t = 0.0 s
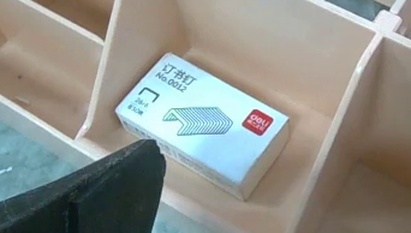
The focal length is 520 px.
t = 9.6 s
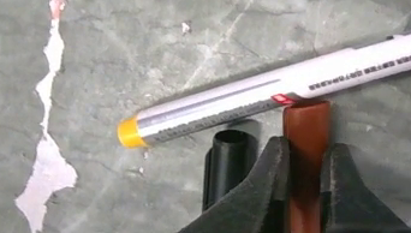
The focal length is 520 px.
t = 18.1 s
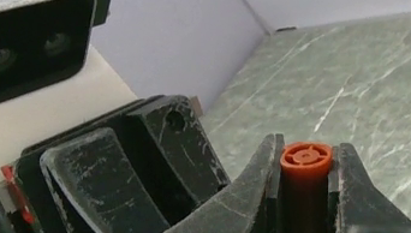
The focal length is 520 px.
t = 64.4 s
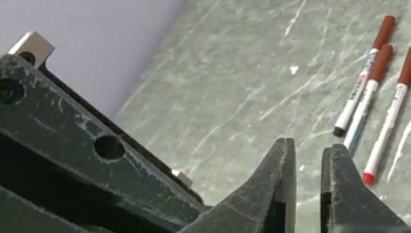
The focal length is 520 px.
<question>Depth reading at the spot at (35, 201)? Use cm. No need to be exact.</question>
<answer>17</answer>
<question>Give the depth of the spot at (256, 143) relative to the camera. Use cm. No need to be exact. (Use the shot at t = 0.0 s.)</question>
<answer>18</answer>
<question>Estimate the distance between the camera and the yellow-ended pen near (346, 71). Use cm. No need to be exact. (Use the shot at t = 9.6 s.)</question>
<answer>13</answer>
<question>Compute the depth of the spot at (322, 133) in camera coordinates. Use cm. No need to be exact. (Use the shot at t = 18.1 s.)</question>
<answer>66</answer>
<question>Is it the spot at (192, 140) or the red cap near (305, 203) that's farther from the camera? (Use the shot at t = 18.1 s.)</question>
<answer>spot at (192, 140)</answer>
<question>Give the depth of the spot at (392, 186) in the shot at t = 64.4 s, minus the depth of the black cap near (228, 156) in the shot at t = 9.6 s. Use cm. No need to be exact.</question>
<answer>27</answer>
